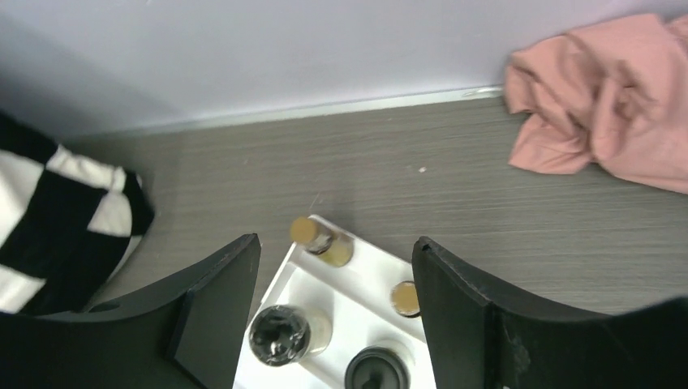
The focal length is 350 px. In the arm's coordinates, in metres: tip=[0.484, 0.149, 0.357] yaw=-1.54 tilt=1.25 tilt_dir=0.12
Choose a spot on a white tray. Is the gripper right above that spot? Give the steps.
White tray: at (347, 289)
Where the gripper would land: (401, 301)
Error right in the picture ≈ -0.072 m
Error up in the picture ≈ 0.016 m
Picture right, in the arm's axes = (cos(yaw), sin(yaw)) = (cos(-1.54), sin(-1.54)) = (0.031, -1.000)
Picture up, in the arm's axes = (-sin(yaw), cos(yaw)) = (1.000, 0.031)
Move = error right · picture right + error up · picture up = -0.072 · (0.031, -1.000) + 0.016 · (1.000, 0.031) = (0.014, 0.072) m
Target = tip + move = (0.484, 0.149) + (0.014, 0.072) = (0.498, 0.221) m
Distance to move = √(0.014² + 0.072²) = 0.073 m
Lined up (within 0.02 m)? 0.073 ≥ 0.02, so no
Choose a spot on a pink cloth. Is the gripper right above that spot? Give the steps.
Pink cloth: at (598, 80)
Where the gripper would land: (401, 301)
Error right in the picture ≈ 0.249 m
Error up in the picture ≈ 0.236 m
Picture right, in the arm's axes = (cos(yaw), sin(yaw)) = (cos(-1.54), sin(-1.54)) = (0.031, -1.000)
Picture up, in the arm's axes = (-sin(yaw), cos(yaw)) = (1.000, 0.031)
Move = error right · picture right + error up · picture up = 0.249 · (0.031, -1.000) + 0.236 · (1.000, 0.031) = (0.244, -0.242) m
Target = tip + move = (0.484, 0.149) + (0.244, -0.242) = (0.728, -0.093) m
Distance to move = √(0.244² + (-0.242)²) = 0.344 m
Lined up (within 0.02 m)? 0.344 ≥ 0.02, so no
